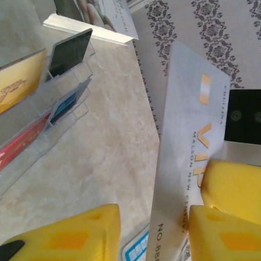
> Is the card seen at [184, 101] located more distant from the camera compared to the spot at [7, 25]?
no
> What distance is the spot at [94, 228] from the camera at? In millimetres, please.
Its depth is about 73 mm.
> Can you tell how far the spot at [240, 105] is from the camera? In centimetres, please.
18.3 cm from the camera.
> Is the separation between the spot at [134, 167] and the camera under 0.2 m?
no
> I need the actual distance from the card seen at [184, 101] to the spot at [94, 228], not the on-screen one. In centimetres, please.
About 5.0 cm apart.
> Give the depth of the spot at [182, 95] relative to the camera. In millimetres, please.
Roughly 82 mm from the viewpoint.
